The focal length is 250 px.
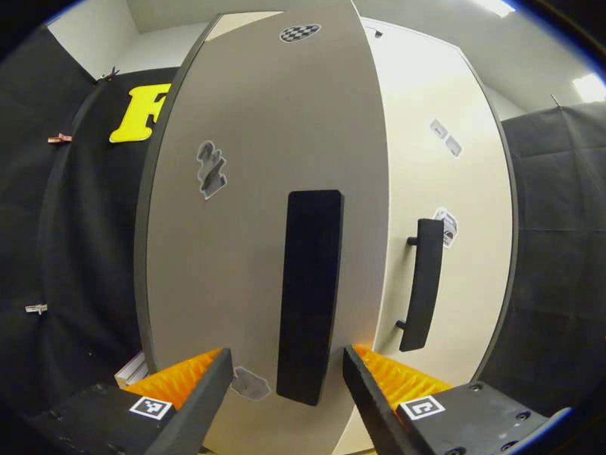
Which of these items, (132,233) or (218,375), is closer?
(218,375)

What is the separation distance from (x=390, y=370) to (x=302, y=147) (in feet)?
0.55

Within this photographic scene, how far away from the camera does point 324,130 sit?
6.06 inches

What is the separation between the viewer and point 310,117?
16.0 centimetres

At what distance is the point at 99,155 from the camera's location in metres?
0.62

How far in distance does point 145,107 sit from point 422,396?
1.10 m

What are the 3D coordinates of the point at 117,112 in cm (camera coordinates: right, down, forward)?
(-72.3, -53.7, 64.6)

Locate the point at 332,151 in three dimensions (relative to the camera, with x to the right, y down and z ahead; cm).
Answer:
(2.0, -5.7, 15.1)

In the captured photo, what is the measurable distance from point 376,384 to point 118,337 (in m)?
0.96

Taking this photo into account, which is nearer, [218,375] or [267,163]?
[218,375]

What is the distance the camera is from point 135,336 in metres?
0.64

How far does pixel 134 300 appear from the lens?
64.8 centimetres

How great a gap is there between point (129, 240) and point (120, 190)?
203 millimetres

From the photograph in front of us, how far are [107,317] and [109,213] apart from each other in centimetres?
42.9

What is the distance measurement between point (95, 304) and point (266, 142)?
2.987 ft

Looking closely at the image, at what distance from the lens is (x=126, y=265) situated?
650mm

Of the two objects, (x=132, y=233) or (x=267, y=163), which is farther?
(x=132, y=233)

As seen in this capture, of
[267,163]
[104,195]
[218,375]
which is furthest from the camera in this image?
[104,195]

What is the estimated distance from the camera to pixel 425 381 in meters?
0.09

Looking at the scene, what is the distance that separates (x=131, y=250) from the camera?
2.163 feet

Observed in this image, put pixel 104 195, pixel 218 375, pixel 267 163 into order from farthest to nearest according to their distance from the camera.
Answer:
pixel 104 195, pixel 267 163, pixel 218 375

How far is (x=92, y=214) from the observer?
1.996ft

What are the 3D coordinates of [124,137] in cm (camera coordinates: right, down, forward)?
(-65.2, -39.2, 66.0)
